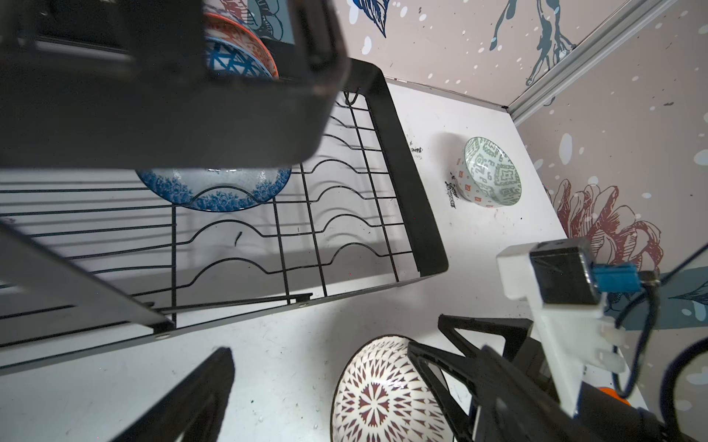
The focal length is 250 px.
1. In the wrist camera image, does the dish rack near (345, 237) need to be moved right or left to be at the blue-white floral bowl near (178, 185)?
Left.
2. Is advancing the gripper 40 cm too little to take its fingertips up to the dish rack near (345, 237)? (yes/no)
No.
